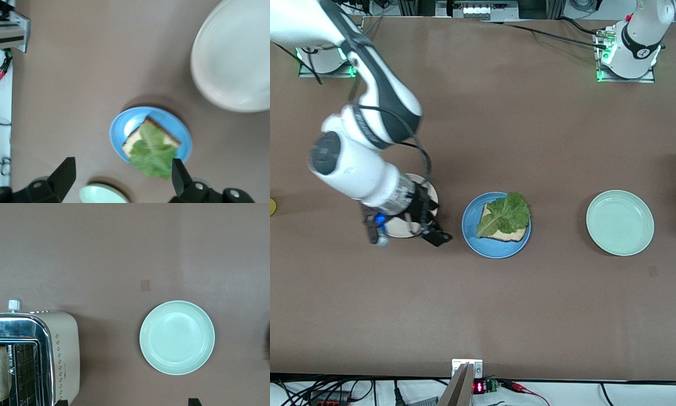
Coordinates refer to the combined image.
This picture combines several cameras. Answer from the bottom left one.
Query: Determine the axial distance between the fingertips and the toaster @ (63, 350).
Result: Approximately 0.269 metres.
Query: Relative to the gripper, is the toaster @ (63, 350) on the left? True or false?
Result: True
